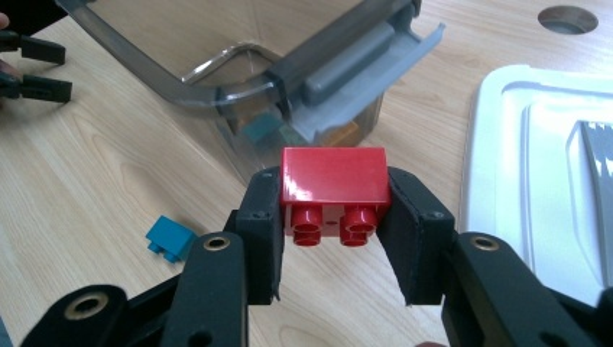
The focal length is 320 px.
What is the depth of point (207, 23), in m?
0.329
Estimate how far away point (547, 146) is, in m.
0.228
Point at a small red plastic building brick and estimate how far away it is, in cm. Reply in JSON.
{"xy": [334, 187], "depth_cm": 8.6}
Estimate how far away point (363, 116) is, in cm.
22.3
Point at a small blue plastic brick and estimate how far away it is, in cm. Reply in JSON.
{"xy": [171, 237], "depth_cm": 21.9}
